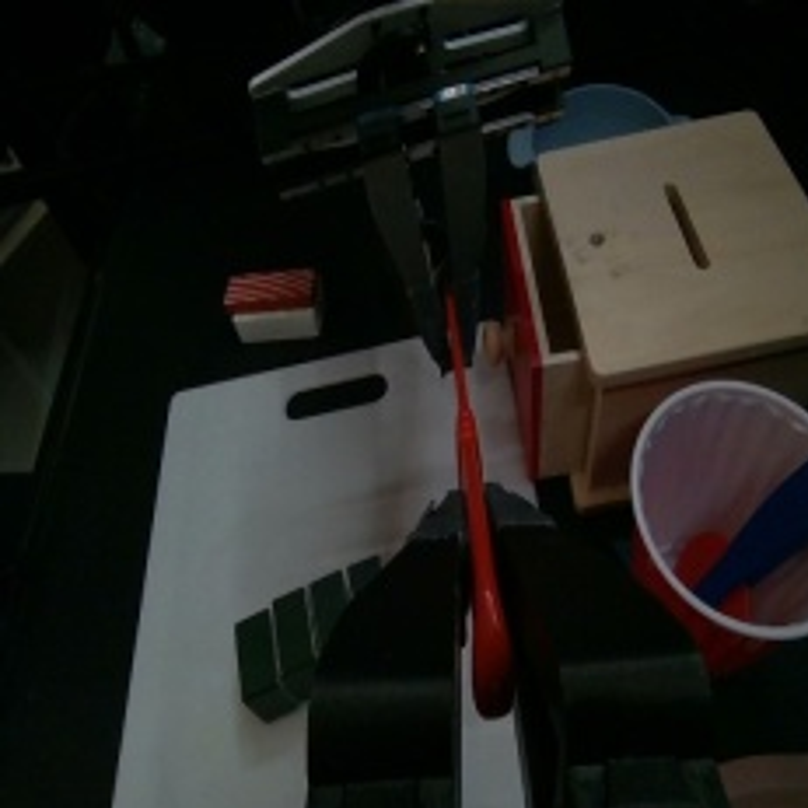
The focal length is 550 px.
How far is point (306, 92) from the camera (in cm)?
23.3
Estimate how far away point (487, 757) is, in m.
0.307
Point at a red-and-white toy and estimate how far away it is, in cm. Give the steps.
Location: (274, 306)
Opposite edges: (225, 306), (316, 306)
Span in pixels = 316 - 225 = 91 px
Real span: about 7.5 cm
Depth = focal length * real span / span in pixels = 550 * 7.5 / 91 = 45.3 cm
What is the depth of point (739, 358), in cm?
29.0
